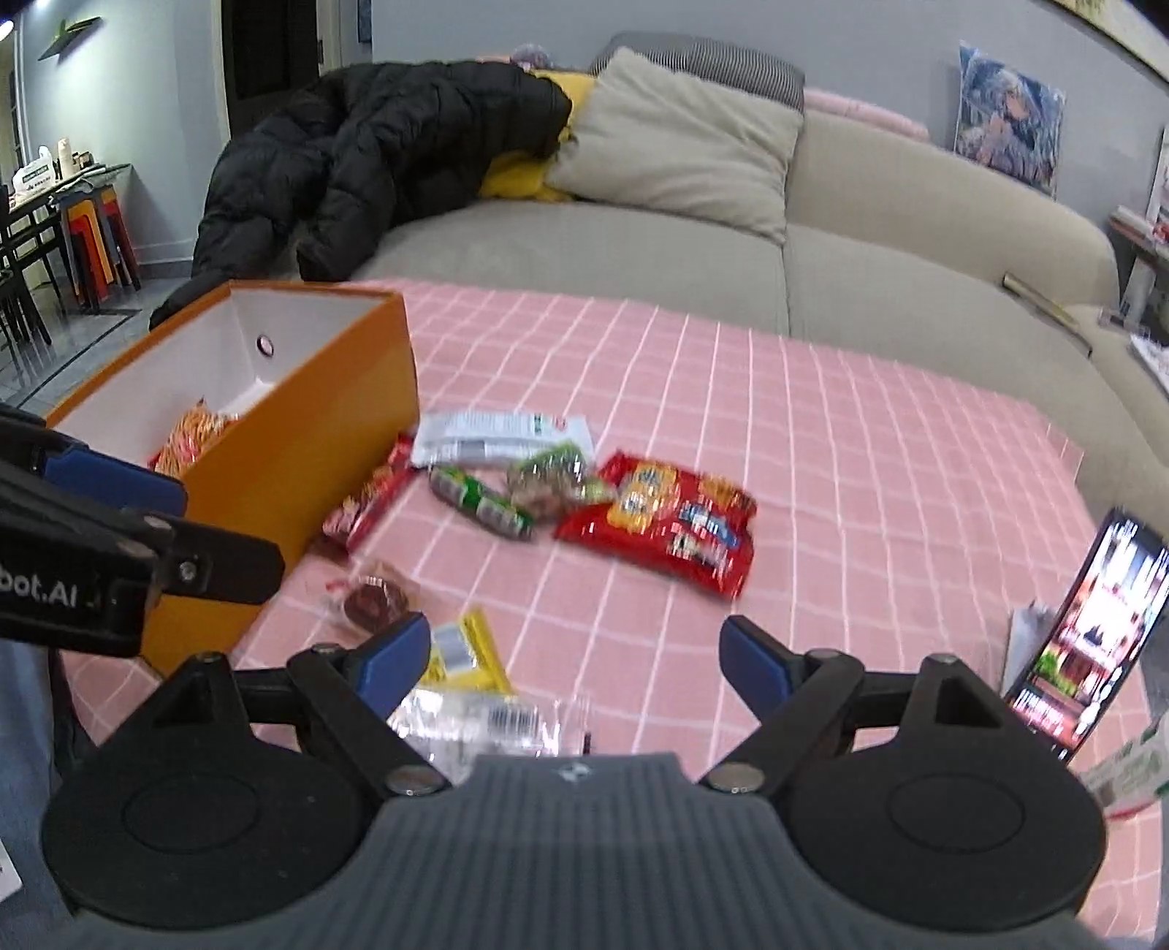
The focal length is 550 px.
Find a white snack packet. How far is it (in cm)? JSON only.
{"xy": [473, 440], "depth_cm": 40.2}
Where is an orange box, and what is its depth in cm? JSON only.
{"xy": [314, 364], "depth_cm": 30.0}
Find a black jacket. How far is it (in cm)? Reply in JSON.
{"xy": [379, 146], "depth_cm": 68.0}
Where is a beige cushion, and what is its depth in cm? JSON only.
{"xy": [663, 139], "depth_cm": 85.5}
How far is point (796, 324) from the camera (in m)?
0.651
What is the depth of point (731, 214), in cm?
85.4
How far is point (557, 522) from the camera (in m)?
0.362
